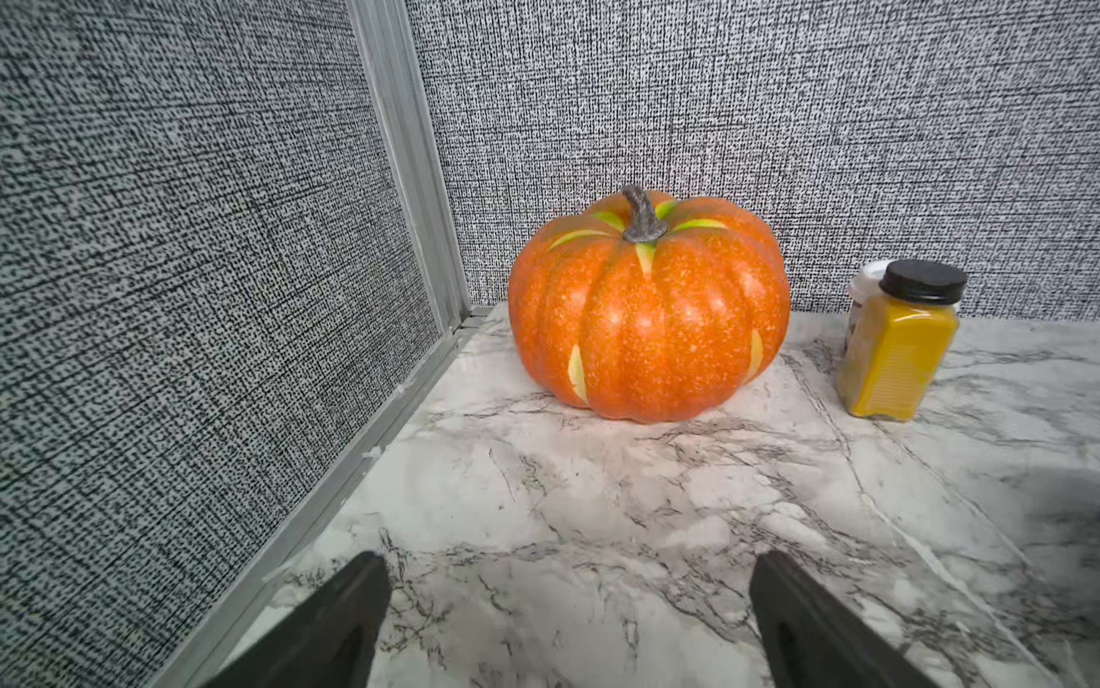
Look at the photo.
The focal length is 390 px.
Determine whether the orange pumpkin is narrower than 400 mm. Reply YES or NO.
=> YES
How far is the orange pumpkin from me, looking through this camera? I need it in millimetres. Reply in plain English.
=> Close to 235 mm.
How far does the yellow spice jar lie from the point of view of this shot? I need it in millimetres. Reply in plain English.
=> I'd estimate 257 mm.
